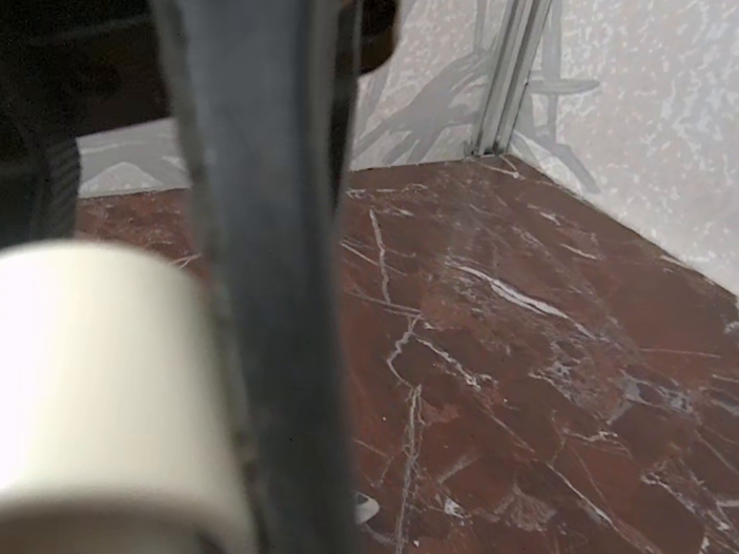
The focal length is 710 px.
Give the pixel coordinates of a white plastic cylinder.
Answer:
(58, 414)

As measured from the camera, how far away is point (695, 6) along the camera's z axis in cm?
69.4

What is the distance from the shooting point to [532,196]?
2.446 feet

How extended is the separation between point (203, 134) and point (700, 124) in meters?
0.733

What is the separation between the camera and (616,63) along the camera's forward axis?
765mm

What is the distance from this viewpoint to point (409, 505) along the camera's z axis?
0.388m

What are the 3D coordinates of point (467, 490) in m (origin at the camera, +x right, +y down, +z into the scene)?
(0.047, 0.109, 0.405)

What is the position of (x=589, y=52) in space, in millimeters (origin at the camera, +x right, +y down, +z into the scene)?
(215, -218, 789)

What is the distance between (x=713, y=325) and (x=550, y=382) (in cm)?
17.4

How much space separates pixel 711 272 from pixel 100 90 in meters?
0.675

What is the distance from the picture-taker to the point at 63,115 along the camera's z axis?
0.097 metres

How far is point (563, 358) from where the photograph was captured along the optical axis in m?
0.528

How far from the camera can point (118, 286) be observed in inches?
1.57

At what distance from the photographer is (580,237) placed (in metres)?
0.692
